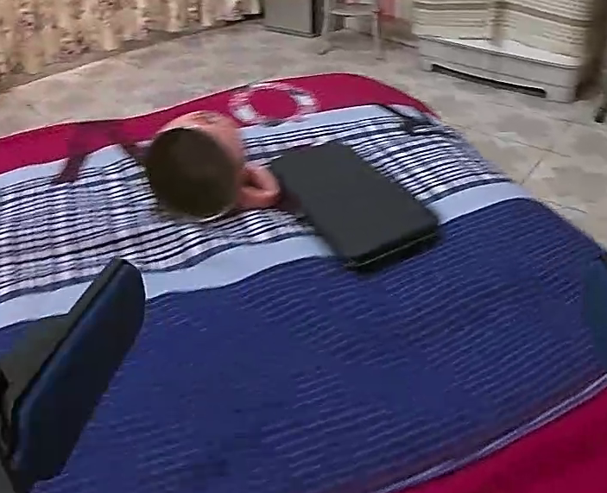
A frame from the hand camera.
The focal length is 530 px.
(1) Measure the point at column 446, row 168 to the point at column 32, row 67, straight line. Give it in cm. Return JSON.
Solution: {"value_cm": 238.3}
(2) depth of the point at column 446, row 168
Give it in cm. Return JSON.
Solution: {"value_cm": 44.0}
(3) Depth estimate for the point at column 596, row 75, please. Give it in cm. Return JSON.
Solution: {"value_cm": 193.7}
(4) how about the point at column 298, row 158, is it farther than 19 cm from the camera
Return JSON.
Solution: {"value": true}
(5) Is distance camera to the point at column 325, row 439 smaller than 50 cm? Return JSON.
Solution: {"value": true}
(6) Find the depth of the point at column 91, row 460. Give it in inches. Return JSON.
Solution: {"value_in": 9.5}
